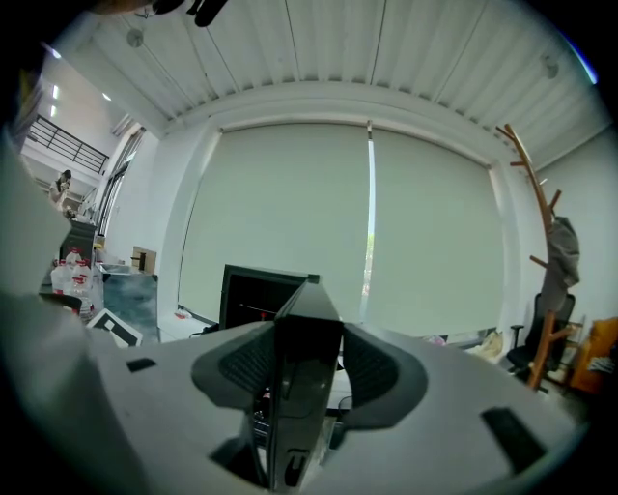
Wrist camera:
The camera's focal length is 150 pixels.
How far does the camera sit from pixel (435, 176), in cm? 105.3 cm
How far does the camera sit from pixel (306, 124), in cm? 124.4 cm
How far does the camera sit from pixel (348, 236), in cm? 106.7 cm
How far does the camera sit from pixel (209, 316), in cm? 109.8 cm
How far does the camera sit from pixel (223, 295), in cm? 51.4 cm
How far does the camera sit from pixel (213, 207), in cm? 121.5 cm
